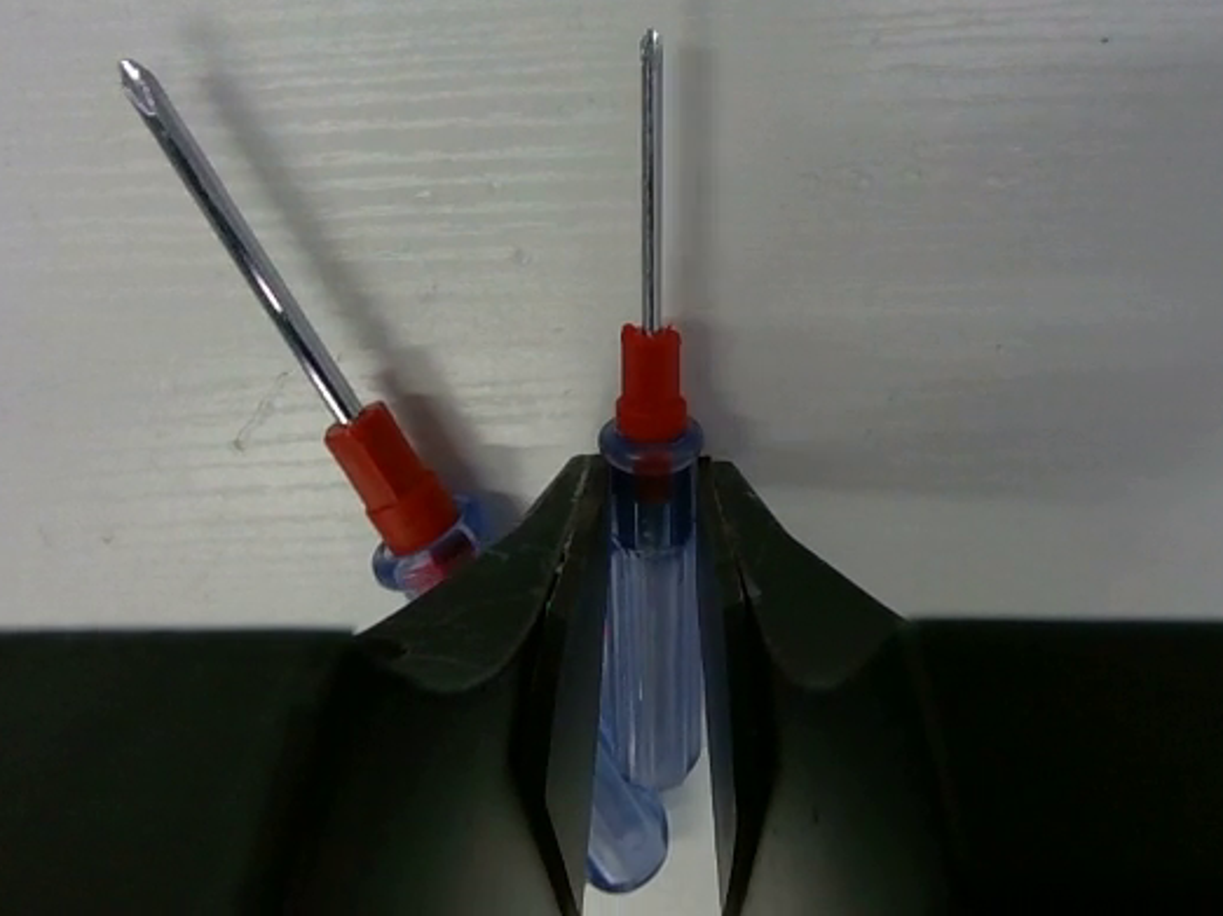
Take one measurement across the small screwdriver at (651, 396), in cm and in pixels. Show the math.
Physical size ≈ 12.6 cm
Edge pixels: (651, 31), (651, 788)
Size in pixels = 788 - 31 = 757 px
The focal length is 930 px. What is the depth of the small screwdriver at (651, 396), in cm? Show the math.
Depth = focal length · physical size / size in pixels = 930 · 12.6 / 757 = 15.5 cm
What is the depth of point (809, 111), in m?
0.134
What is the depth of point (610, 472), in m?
0.140
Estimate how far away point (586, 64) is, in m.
0.134
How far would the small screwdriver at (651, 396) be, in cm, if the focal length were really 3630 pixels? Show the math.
Depth = focal length · physical size / size in pixels = 3630 · 12.6 / 757 = 60.4 cm
